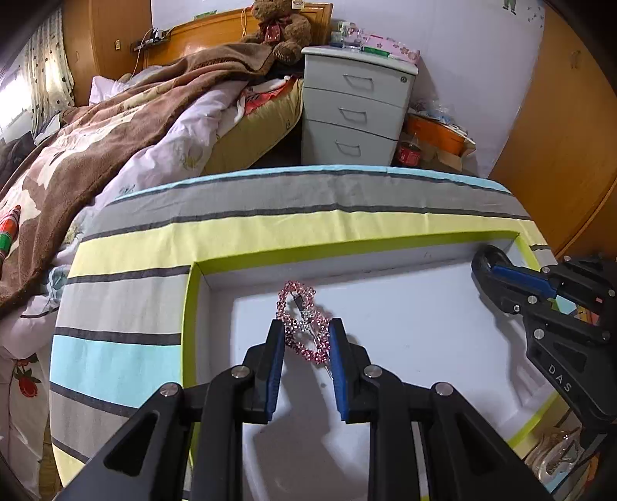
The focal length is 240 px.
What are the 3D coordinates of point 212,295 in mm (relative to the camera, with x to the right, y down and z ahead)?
(-59, 19, 141)

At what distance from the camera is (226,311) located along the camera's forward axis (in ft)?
0.457

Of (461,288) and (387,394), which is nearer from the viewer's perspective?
(387,394)

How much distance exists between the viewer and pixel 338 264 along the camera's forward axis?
14.8 cm

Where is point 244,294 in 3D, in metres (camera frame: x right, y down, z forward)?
(-0.038, 0.019, 0.146)

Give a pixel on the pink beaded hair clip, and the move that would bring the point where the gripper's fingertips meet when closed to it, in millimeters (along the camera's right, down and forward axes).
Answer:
[302,322], offset (-1, -2, 1)

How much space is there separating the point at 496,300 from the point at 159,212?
29.7 cm

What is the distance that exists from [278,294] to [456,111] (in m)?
1.338

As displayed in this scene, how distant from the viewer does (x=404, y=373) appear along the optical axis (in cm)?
12.3

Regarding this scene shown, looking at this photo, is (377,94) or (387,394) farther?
(377,94)

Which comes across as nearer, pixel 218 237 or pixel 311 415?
pixel 311 415

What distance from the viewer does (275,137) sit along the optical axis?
73.5 cm

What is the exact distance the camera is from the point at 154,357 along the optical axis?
121 mm

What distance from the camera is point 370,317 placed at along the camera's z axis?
0.142 m

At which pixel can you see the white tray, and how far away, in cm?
[405, 309], 14.6 cm

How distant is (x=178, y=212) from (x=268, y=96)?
0.705m

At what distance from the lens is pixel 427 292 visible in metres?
0.154

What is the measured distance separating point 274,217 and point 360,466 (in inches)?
7.30

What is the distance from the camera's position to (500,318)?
143mm
